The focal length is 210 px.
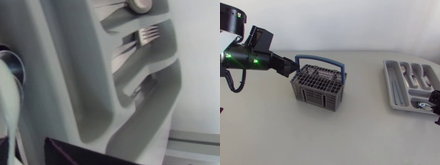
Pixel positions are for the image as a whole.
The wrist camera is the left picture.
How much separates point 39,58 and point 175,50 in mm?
273

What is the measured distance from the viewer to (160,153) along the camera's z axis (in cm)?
46.9

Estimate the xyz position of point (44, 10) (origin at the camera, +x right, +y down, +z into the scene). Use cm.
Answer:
(-4.7, -5.5, 14.6)

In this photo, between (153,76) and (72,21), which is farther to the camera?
(153,76)

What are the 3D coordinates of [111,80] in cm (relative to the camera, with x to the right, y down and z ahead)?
(0.2, -0.1, 16.4)

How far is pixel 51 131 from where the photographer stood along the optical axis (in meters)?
0.132

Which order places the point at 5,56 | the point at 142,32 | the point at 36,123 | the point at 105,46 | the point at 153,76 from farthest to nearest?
the point at 153,76 → the point at 142,32 → the point at 105,46 → the point at 36,123 → the point at 5,56

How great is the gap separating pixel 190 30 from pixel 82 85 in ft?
1.741

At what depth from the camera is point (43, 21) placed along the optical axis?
0.111m

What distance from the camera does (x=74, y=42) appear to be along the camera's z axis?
0.155 metres

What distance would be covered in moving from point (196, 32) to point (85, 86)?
0.533 meters

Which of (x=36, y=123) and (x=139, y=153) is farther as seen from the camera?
(x=139, y=153)

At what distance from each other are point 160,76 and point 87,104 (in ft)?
0.754

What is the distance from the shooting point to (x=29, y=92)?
12.5cm

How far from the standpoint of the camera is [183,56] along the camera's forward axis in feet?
2.133

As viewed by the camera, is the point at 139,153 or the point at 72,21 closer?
the point at 72,21

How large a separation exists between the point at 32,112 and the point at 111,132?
0.070 metres

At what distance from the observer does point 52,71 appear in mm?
117

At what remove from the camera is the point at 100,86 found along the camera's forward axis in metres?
0.162

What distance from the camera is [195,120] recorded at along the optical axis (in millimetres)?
756

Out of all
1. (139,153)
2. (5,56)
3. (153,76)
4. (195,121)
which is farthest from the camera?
(195,121)

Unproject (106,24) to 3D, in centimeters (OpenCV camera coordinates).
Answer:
(-0.2, -6.5, 23.6)

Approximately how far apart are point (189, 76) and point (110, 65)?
58.4 centimetres
